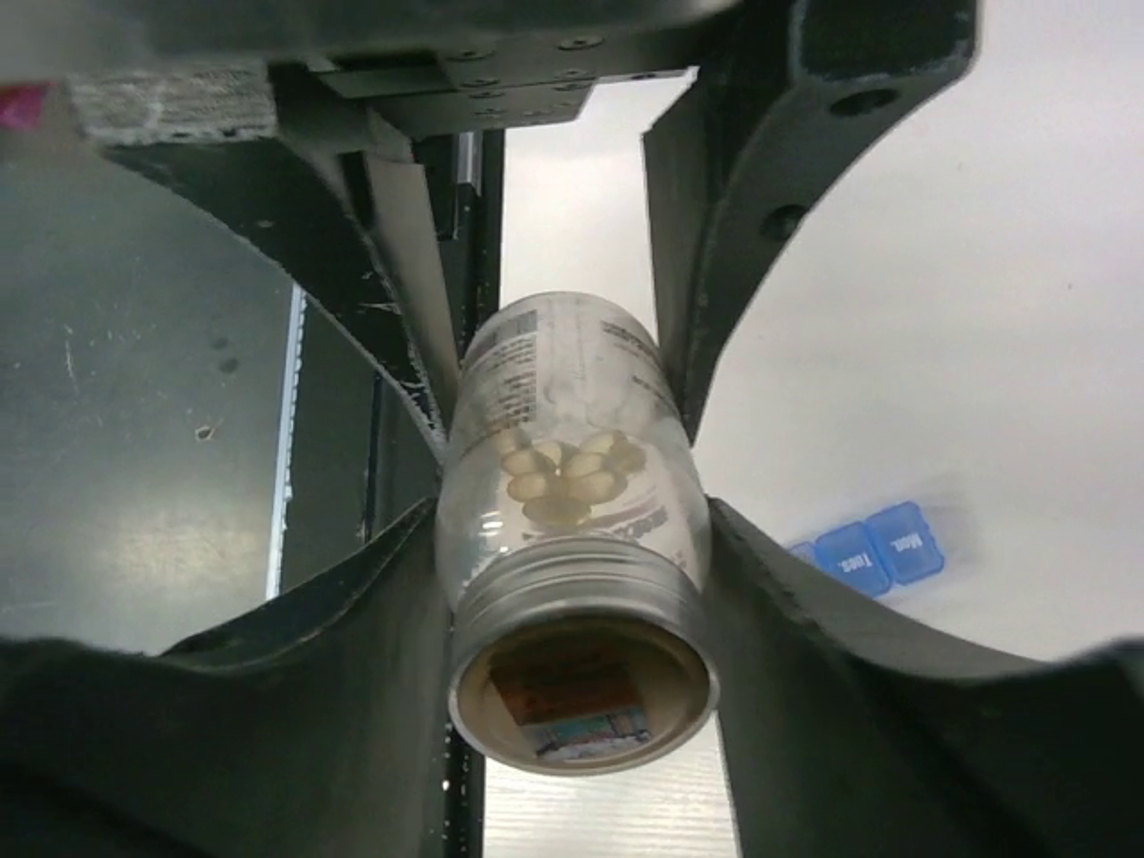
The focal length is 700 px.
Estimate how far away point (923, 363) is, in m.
0.40
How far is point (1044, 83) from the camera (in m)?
0.42
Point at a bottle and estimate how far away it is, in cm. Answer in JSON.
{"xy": [574, 528], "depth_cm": 10.8}
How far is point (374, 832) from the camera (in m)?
0.09
